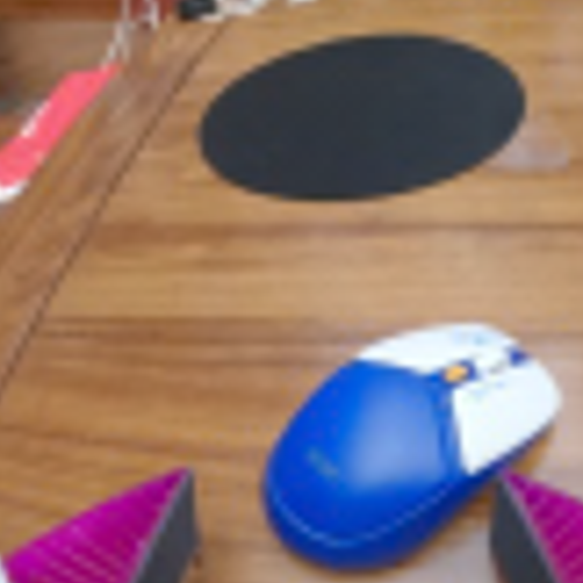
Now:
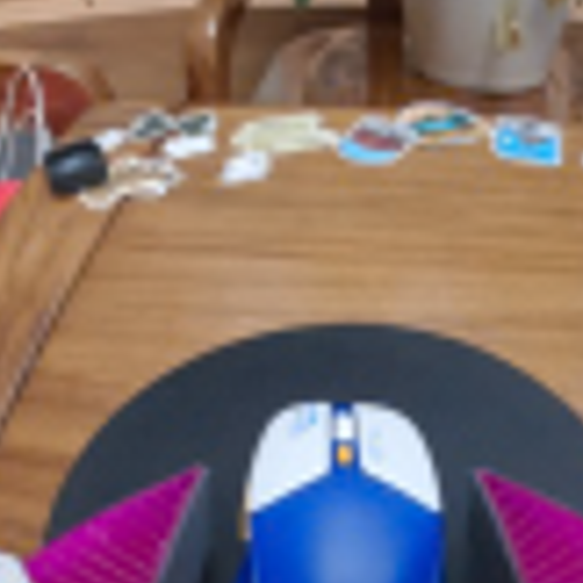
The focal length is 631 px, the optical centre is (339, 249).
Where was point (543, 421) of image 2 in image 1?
[469, 57]
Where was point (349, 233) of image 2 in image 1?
[365, 11]
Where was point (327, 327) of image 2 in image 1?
[352, 39]
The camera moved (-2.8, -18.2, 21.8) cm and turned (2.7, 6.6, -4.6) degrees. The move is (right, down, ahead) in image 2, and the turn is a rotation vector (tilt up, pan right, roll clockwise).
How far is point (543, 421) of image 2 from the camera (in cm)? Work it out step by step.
Match in image 1: (469, 57)
Lens distortion: too large to triangulate
Depth ≈ 23.7 cm
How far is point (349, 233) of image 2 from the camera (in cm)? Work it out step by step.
Match in image 1: (365, 11)
Lens distortion: too large to triangulate
Depth ≈ 33.7 cm
